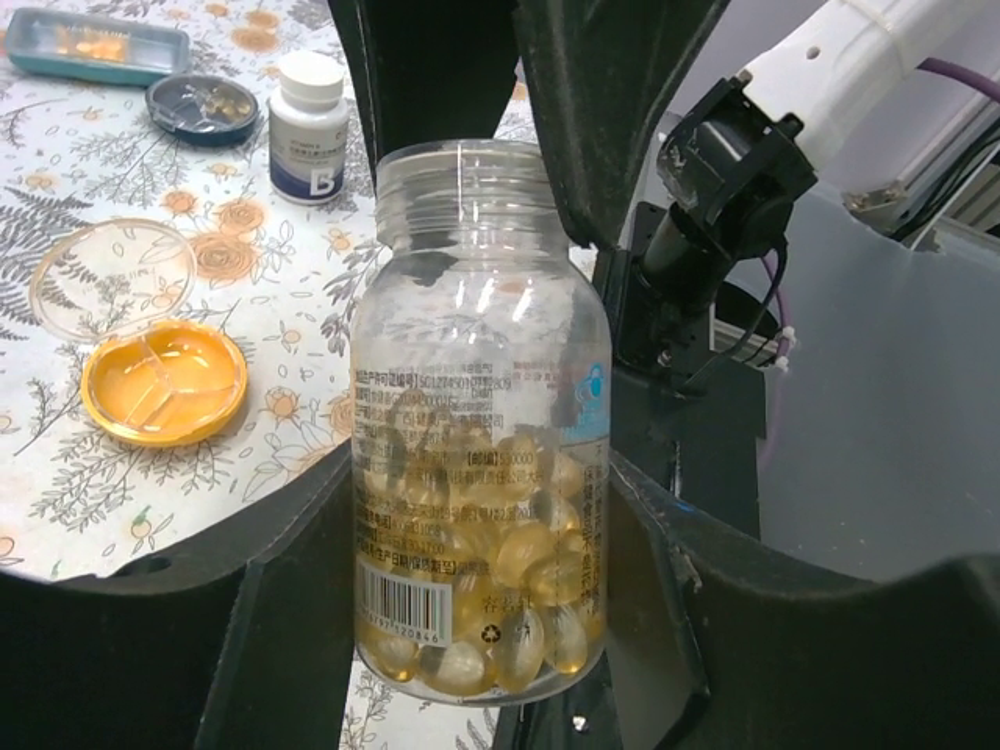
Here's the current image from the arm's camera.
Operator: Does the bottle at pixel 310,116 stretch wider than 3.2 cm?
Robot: Yes.
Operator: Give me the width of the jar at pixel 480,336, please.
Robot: That'd be about 4.6 cm.
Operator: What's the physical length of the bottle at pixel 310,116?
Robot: Estimated 9.4 cm.
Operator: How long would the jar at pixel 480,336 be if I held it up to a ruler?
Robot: Around 9.4 cm long.
